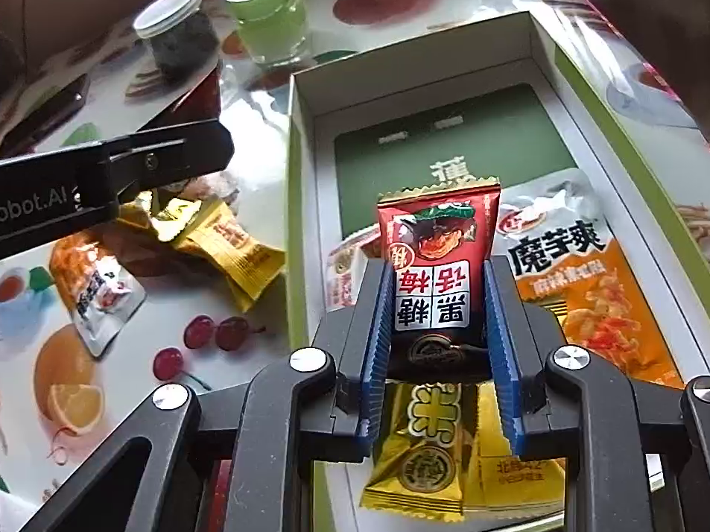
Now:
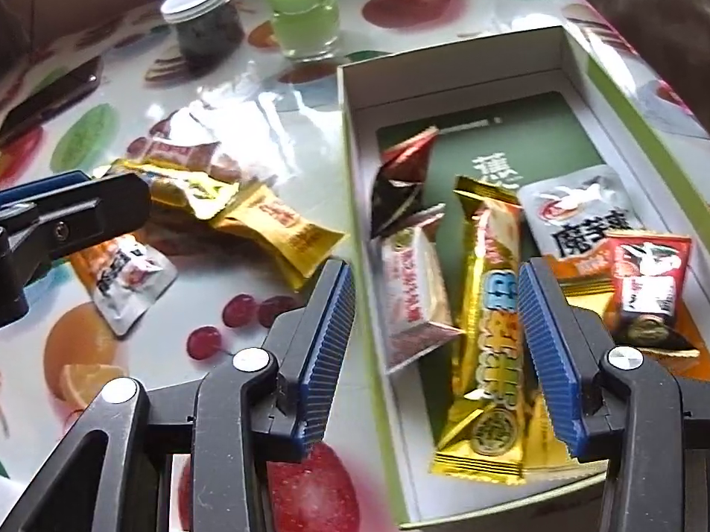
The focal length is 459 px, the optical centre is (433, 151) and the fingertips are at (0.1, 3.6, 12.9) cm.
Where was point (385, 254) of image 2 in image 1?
[329, 276]
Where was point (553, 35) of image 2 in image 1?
[521, 22]
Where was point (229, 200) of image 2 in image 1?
[189, 219]
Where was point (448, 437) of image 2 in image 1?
[378, 472]
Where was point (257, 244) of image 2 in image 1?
[211, 266]
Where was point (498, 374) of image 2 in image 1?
[430, 410]
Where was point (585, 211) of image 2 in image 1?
[547, 223]
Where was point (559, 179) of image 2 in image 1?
[521, 186]
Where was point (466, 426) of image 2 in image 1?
[394, 463]
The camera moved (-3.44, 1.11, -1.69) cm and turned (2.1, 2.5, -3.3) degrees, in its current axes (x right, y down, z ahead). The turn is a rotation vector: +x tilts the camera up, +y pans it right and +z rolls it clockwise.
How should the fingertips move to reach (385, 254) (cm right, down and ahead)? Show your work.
In image 1: (329, 276)
Lens distortion: small
Without the rotation = (329, 276) rotated by (-2.1, -2.5, 3.3) degrees = (299, 289)
Parallax in x = 299 - 385 = -86 px
Pixels from centre = 299 - 433 = -134 px
Depth = (focal length * move right - pixels from centre * move ahead) / parallax = (459 * (-3.44) - (-134) * (-1.69)) / (-86) = (-1578.96 - 226.46) / (-86) = -1805.42 / (-86) = 21.0 cm
Right of the camera = (x - centre x) * depth / focal length = (385 - 433) * 21.0 / 459 = -2.2 cm
Down from the camera = (y - centre y) * depth / focal length = (254 - 151) * 21.0 / 459 = 4.7 cm
Offset = (right, down, depth) - fingertips = (-2.2, 4.7, 21.0) - (0.1, 3.6, 12.9) = (-2.3, 1.1, 8.1) cm
Between the fingers? no
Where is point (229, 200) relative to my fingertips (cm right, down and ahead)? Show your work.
In image 1: (189, 219)
Lens distortion: too large to triangulate
Estimated depth: about 24.3 cm
Right of the camera: about -11.7 cm
Down from the camera: about 2.8 cm
Offset = (right, down, depth) - fingertips = (-11.7, 2.8, 24.3) - (0.1, 3.6, 12.9) = (-11.8, -0.8, 11.4) cm
Between the fingers? no
